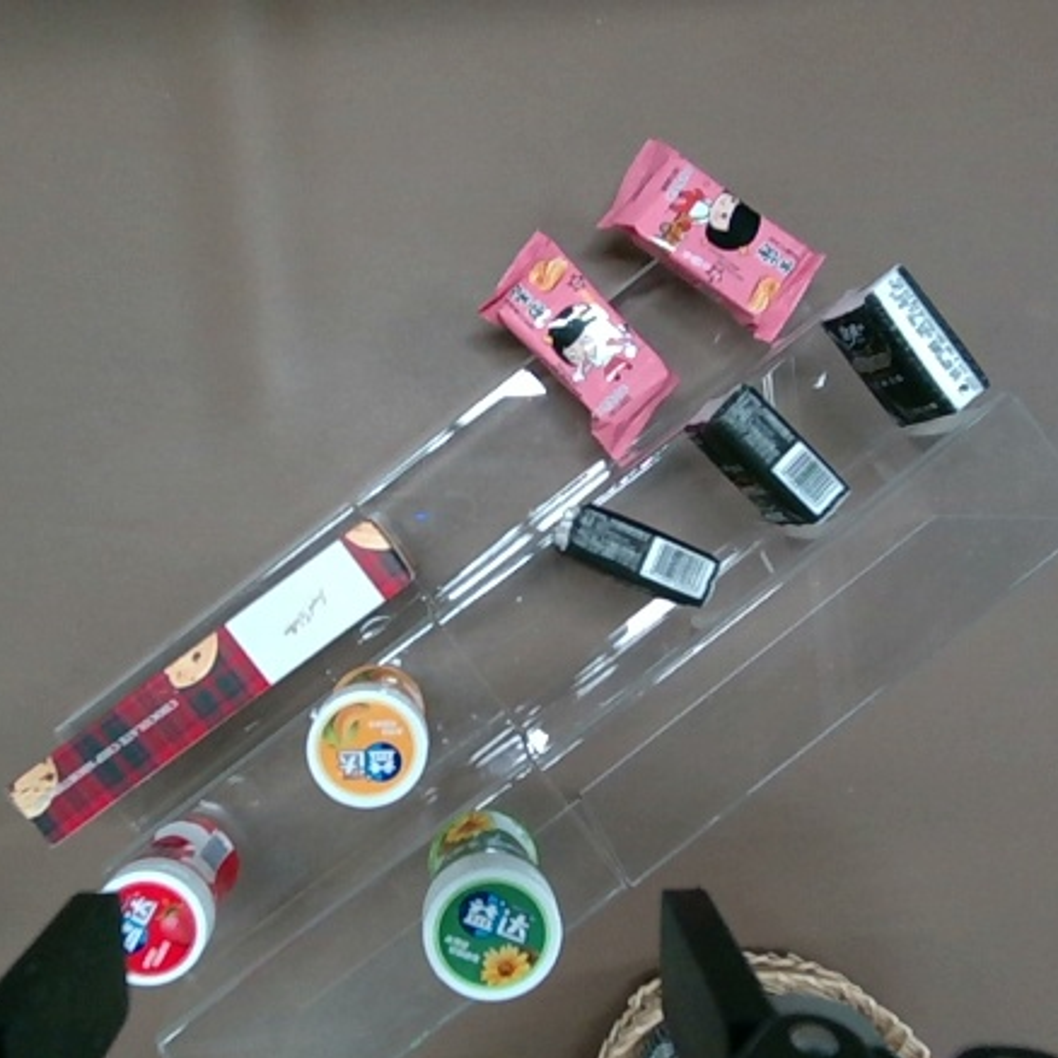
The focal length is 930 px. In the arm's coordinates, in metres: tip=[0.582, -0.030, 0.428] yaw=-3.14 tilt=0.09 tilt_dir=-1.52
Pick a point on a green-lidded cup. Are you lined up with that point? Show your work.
Green-lidded cup: at (493, 916)
Where the gripper would land: (452, 638)
Gap right in the picture ≈ 0.019 m
Gap up in the picture ≈ -0.086 m
Picture right, in the arm's axes = (cos(yaw), sin(yaw)) = (cos(-3.14), sin(-3.14)) = (-1.000, -0.002)
Picture up, in the arm's axes = (-sin(yaw), cos(yaw)) = (0.002, -1.000)
Move = gap right * picture right + gap up * picture up = 0.019 * (-1.000, -0.002) + (-0.086) * (0.002, -1.000) = (-0.019, 0.086) m
Target = tip + move = (0.582, -0.030) + (-0.019, 0.086) = (0.563, 0.056) m
Length of the move = sqrt((-0.019)^2 + 0.086^2) = 0.088 m
Lined up (within 0.02 m)? 0.088 >= 0.02, so no
